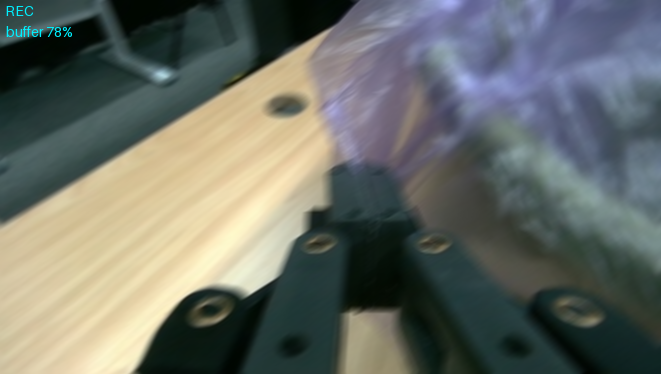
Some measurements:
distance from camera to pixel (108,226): 28.7 centimetres
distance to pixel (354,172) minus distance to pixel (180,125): -27.6 centimetres
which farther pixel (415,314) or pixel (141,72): pixel (141,72)
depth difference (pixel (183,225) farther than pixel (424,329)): 21.8 centimetres
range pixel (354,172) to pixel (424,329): 5.4 centimetres
